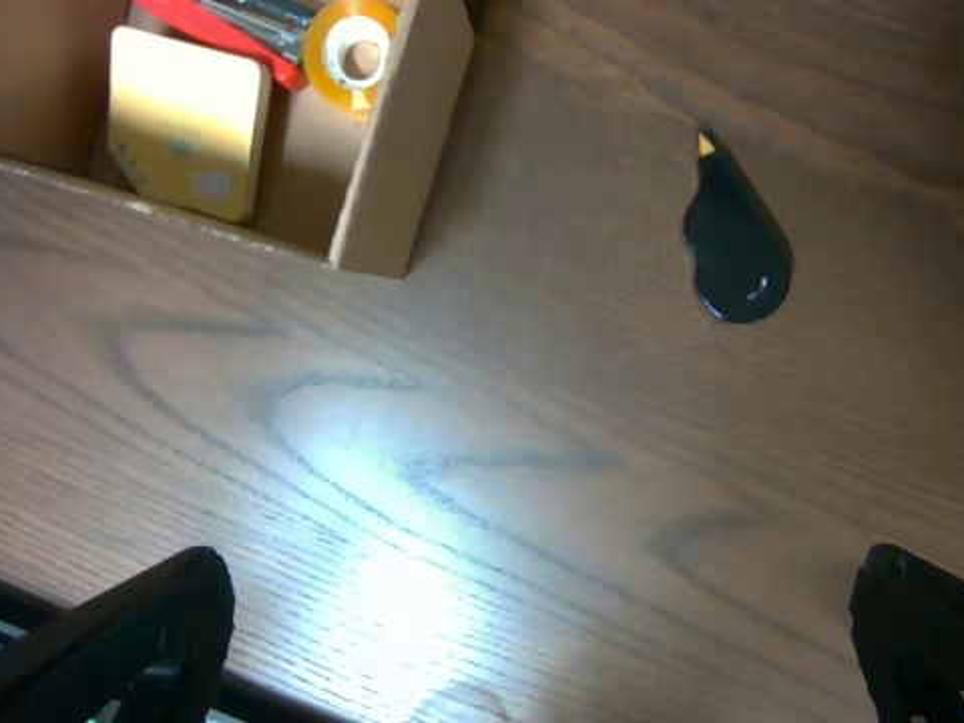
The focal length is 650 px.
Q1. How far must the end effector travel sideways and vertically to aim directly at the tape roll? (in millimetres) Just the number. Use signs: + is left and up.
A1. 90, 80

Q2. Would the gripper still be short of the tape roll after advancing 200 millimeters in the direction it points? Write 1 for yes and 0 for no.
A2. 1

